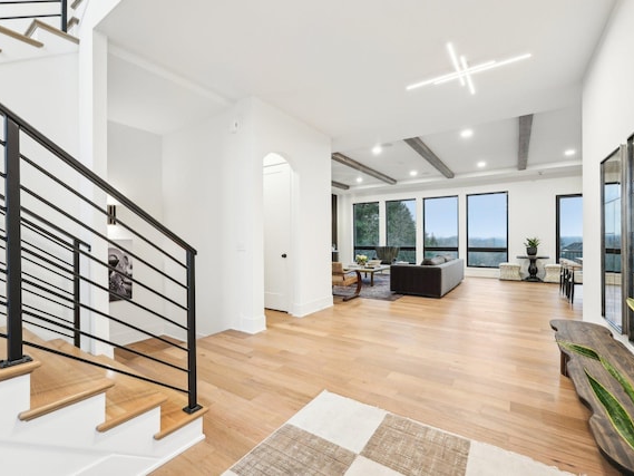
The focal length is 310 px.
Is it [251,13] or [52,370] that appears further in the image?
[251,13]

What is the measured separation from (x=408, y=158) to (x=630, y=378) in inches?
247

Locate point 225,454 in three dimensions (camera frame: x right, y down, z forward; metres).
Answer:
(-0.50, 1.19, 1.71)

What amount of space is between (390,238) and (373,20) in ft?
29.4

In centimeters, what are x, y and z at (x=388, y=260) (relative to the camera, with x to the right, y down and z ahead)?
(232, 73, 1011)

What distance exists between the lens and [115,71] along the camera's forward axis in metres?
3.10

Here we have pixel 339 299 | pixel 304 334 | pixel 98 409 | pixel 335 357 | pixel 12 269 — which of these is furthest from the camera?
pixel 339 299

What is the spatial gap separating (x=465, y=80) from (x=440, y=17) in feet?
3.82

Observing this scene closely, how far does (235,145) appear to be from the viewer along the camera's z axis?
395 centimetres

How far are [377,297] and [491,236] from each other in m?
5.45

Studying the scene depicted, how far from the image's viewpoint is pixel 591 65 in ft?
10.0

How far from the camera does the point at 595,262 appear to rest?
113 inches

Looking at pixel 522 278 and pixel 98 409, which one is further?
pixel 522 278

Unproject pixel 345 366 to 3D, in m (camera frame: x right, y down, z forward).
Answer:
(0.26, 1.17, 2.83)

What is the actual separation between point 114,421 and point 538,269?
33.2ft

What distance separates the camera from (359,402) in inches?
86.5

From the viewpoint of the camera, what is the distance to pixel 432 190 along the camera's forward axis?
10.1m

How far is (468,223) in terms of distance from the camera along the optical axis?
9684 millimetres

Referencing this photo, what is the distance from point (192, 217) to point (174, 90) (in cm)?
171

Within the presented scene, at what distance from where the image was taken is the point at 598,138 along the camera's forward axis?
2.75 m

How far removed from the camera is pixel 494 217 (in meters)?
9.41

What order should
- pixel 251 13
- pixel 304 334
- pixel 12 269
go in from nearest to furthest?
1. pixel 12 269
2. pixel 251 13
3. pixel 304 334

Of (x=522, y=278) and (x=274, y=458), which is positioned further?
(x=522, y=278)
